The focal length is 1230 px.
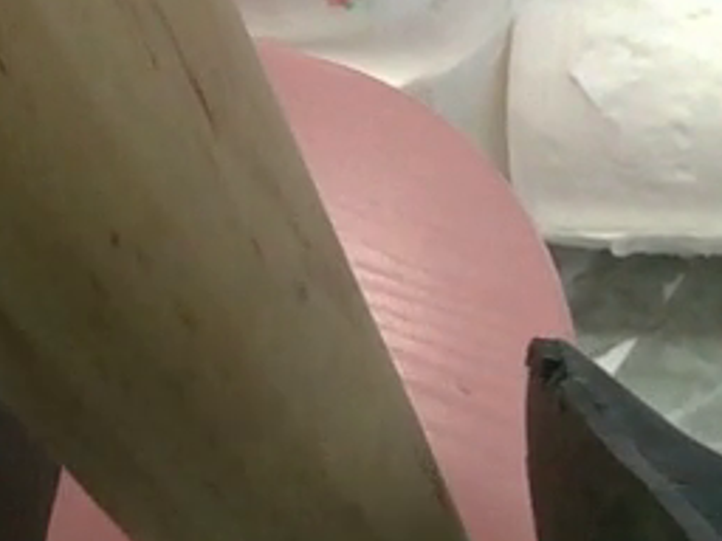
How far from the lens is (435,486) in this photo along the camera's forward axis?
124mm

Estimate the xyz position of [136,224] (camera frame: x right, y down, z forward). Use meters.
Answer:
(-0.014, -0.003, 0.076)

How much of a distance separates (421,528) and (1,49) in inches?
2.87

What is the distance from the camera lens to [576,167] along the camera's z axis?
36.6 cm

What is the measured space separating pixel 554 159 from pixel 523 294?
18.9cm

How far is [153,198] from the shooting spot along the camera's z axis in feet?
0.25

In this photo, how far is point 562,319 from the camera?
181 mm

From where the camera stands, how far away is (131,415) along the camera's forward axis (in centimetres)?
8.8

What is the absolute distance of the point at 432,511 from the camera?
0.12 m

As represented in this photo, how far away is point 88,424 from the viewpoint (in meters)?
0.09

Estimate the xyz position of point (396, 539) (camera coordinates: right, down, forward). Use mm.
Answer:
(3, 25, 118)

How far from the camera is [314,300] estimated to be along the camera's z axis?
0.307ft

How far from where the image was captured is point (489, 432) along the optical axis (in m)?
0.17

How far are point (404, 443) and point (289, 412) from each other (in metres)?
0.02

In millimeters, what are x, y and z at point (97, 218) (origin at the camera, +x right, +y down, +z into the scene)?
(-16, -3, 74)
